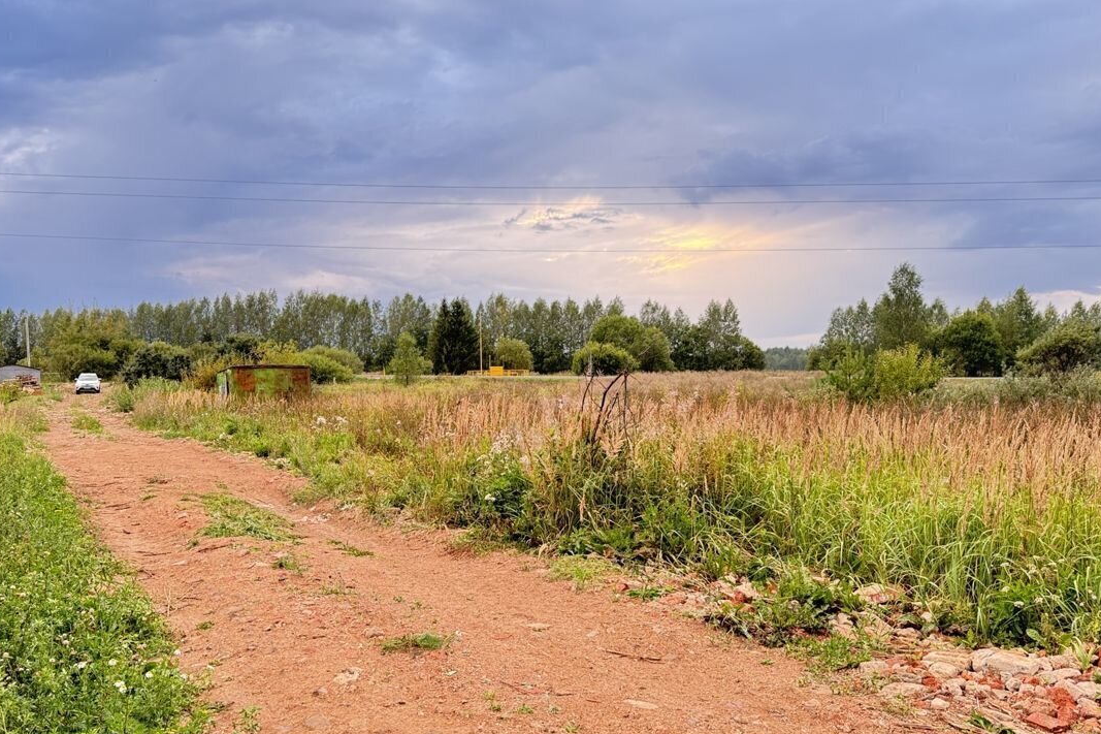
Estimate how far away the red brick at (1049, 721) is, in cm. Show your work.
Edge pixels: (1025, 716), (1069, 728)
Physical size ≈ 21.0 cm
Apparent size = √((1069 - 1025)² + (728 - 716)²) = 46 px
Focal length ≈ 720 px
Depth = focal length · physical size / apparent size = 720 · 21.0 / 46 = 328.7 cm
